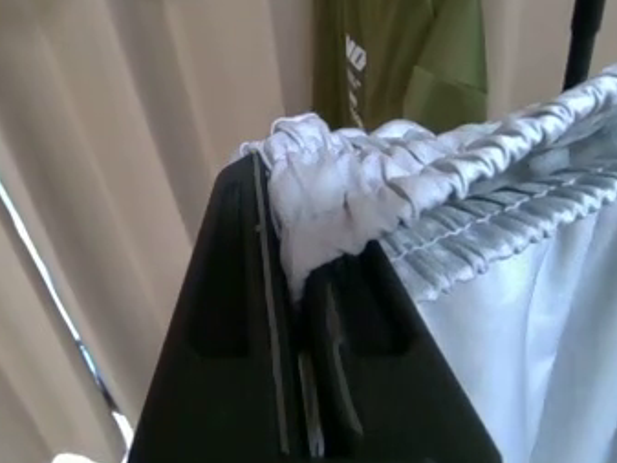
(1) What's the depth to pixel (103, 107) in metres?
Solution: 0.581 m.
(2) What's the camera depth reading for pixel (145, 30) in metres?
Solution: 0.563 m.
(3) Please tell me the depth of pixel (251, 235) as seen from the camera. Answer in metres.
Solution: 0.094 m.
(4) how much farther is pixel (92, 324) compared to pixel (306, 193)
Answer in metres.
Solution: 0.648 m.
(5) What depth would a depth sensor at the camera report for pixel (123, 198) in metres?
Solution: 0.661 m.
(6) depth from camera for pixel (43, 359)
Answer in metres.
Solution: 0.736 m.
(7) Based on this photo, what's the distance between pixel (43, 359) and pixel (123, 198) in metres?
Solution: 0.252 m.
(8) How distant is pixel (92, 324) from pixel (251, 235) in metres?
Solution: 0.718 m.
